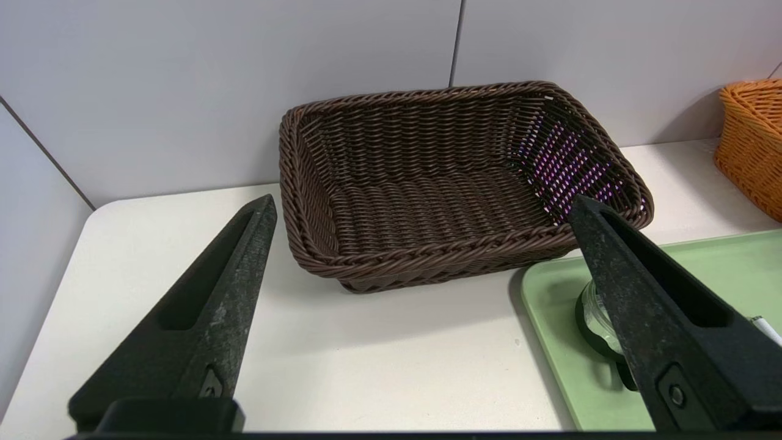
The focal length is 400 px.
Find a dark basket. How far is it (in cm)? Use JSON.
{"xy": [452, 189], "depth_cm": 44.6}
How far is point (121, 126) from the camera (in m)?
0.375
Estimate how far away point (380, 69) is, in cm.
37.8
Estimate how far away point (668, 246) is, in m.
0.395
